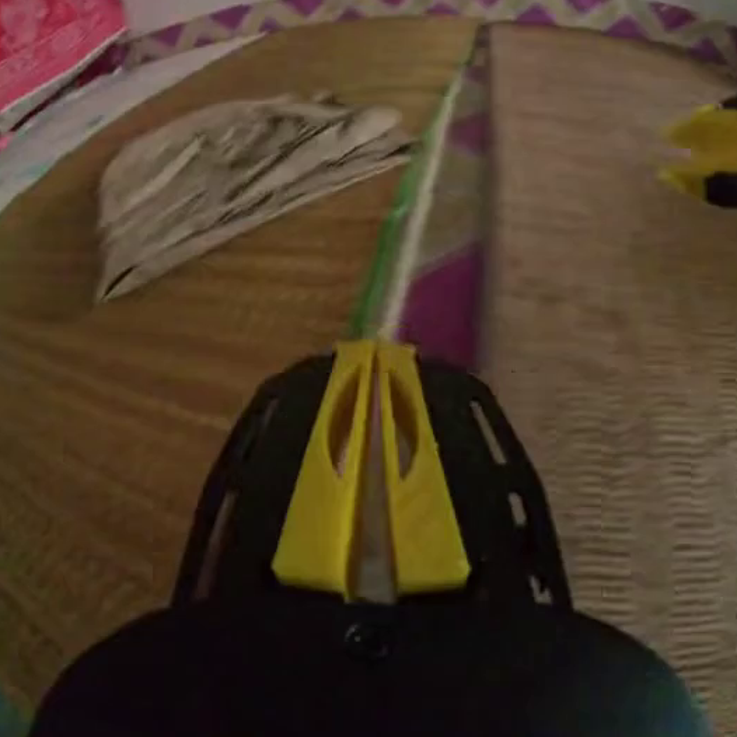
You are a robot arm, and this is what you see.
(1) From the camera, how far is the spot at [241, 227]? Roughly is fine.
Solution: 0.45m
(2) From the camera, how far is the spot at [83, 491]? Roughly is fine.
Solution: 0.29m
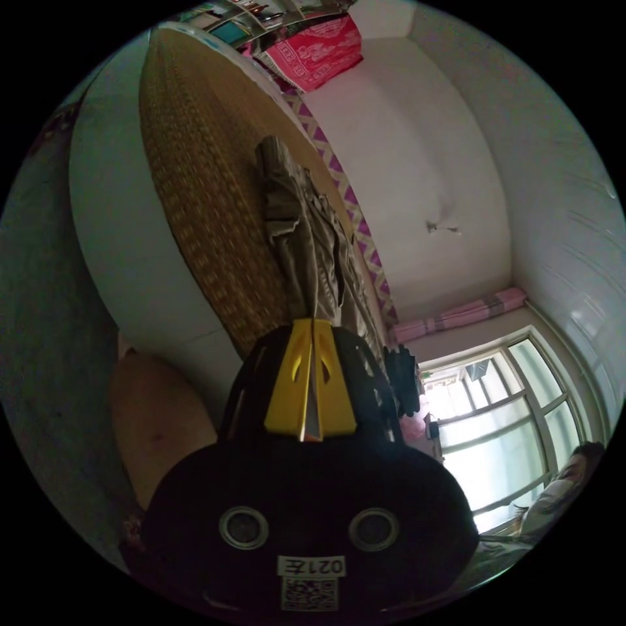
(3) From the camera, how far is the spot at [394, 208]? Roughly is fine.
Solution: 2.05m
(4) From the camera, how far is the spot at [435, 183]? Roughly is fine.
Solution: 1.71m
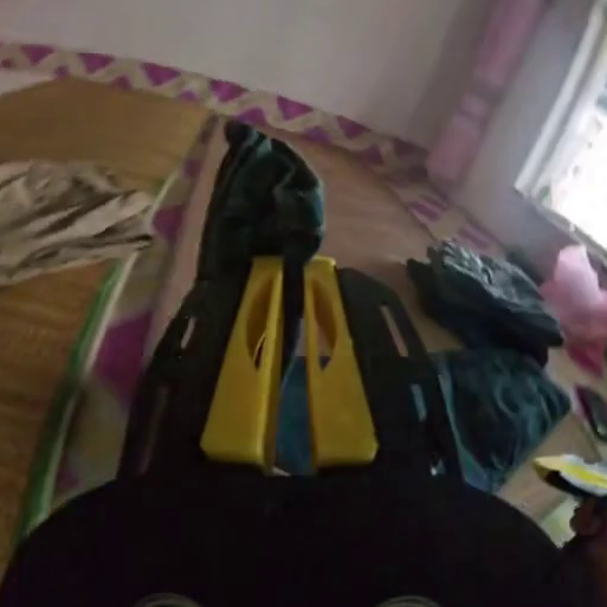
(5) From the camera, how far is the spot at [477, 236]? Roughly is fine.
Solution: 1.81m
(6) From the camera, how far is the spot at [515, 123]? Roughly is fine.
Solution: 1.77m
